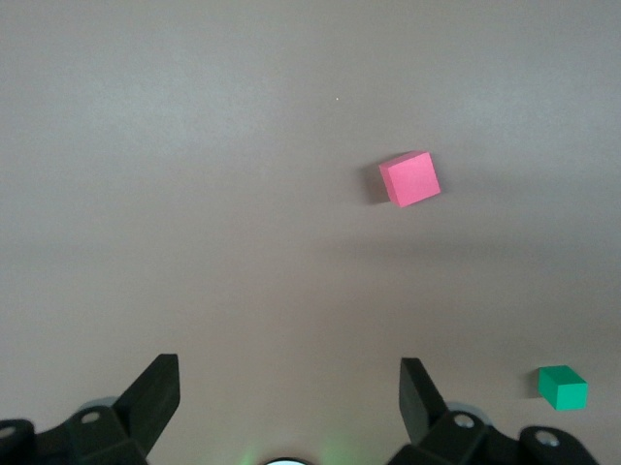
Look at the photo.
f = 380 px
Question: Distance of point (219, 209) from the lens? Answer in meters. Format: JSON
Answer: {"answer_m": 0.57}

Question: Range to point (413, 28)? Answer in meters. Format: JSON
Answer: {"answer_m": 0.52}

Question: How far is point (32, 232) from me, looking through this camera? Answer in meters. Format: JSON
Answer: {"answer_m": 0.58}

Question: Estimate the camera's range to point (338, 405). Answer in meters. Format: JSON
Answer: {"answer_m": 0.66}

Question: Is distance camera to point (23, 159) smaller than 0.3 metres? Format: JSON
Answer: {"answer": false}

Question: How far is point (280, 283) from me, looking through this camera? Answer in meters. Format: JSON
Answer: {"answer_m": 0.60}

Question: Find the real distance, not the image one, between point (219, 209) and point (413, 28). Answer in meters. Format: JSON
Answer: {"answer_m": 0.38}

